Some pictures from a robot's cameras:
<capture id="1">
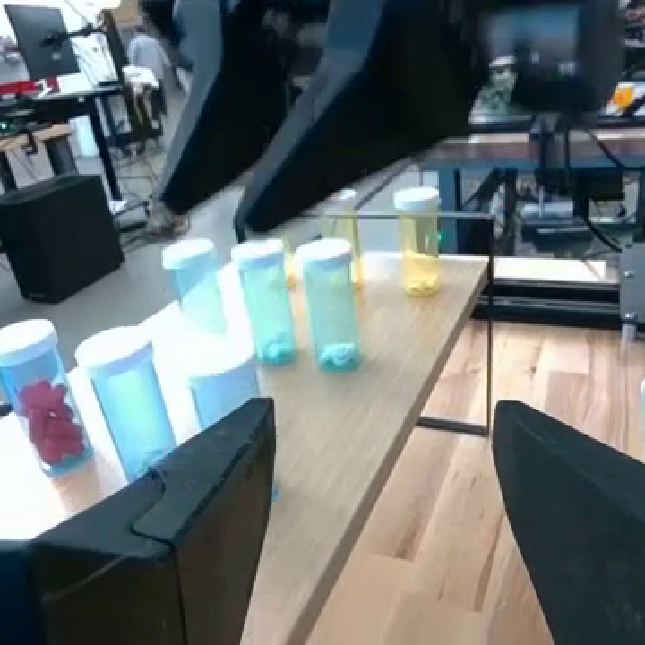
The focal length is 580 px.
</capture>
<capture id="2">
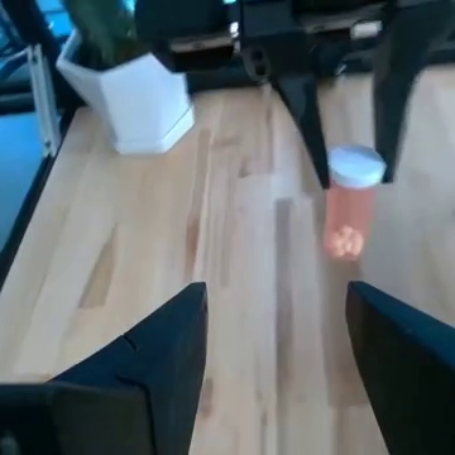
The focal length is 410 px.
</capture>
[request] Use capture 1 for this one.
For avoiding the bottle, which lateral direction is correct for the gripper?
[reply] Right.
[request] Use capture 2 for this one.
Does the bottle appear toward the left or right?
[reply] Right.
